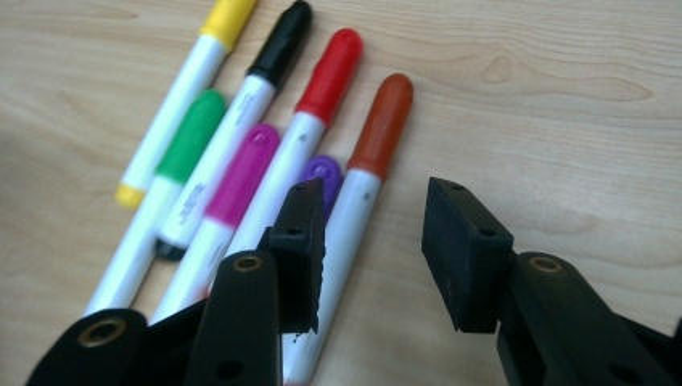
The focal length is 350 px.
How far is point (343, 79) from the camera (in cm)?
15.4
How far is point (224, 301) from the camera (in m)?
0.061
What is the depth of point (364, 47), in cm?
16.8
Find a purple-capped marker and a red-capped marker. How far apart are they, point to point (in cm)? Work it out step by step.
Purple-capped marker: at (224, 213), depth ≈ 14.3 cm
Red-capped marker: at (319, 105), depth ≈ 14.8 cm
Difference across the image ≈ 6.0 cm
Depth difference = 14.8 - 14.3 = 0.5 cm
Total distance = sqrt(difference across the image^2 + depth difference^2) = sqrt(6.0^2 + 0.5^2) = 6.0 cm
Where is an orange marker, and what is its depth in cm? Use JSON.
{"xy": [390, 111], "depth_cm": 14.1}
